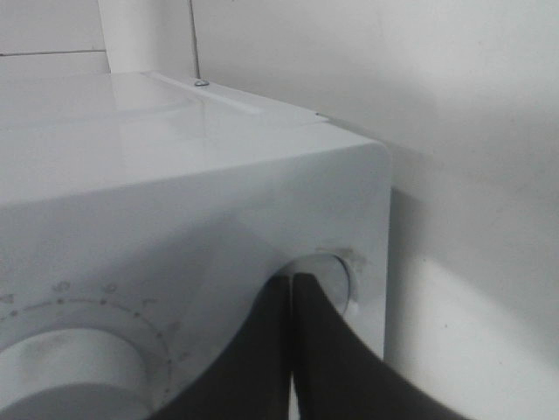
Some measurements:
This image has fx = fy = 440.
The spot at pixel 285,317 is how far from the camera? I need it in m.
0.095 m
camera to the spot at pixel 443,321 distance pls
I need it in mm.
138 mm
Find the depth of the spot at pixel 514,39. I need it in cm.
10.4 cm
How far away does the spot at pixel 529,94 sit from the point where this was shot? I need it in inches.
4.0 in
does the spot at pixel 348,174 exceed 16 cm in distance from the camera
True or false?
false
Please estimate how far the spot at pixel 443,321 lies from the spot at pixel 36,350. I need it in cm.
11.2 cm
